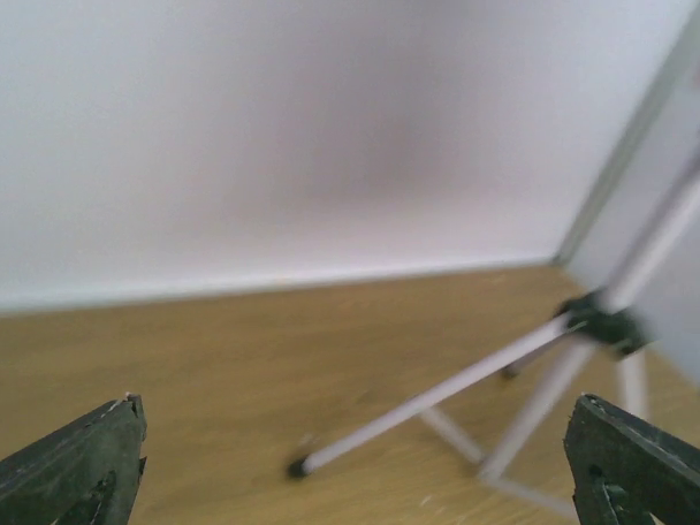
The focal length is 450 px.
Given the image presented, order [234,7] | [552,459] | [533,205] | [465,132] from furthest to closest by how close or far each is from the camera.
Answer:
[533,205] → [465,132] → [552,459] → [234,7]

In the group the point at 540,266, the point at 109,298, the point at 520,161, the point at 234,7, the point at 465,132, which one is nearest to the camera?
the point at 234,7

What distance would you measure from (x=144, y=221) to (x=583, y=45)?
687mm

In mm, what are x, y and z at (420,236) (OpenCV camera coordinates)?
(123, -45, 790)

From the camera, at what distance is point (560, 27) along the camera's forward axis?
647mm

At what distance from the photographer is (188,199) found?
58.5cm

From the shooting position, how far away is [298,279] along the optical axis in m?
0.72

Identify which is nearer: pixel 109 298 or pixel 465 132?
pixel 109 298

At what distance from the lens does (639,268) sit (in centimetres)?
30.9

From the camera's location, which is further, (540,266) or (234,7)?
(540,266)

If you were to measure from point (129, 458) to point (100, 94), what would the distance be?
499 millimetres

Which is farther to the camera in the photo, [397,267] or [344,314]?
[397,267]

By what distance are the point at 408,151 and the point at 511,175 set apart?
0.23 metres

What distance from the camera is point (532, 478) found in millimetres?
517

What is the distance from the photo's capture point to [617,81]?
0.75 m

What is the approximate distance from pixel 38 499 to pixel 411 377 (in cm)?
56.8

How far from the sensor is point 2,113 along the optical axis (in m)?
0.46

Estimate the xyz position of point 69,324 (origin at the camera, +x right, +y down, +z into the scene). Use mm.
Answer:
(-349, 77, 557)

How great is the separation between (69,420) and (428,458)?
1.264 feet

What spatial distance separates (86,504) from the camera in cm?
8.0

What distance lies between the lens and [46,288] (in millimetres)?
581

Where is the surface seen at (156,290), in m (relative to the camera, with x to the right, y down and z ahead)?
(-0.274, 0.040, 0.634)

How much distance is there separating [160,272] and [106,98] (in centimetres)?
24.4
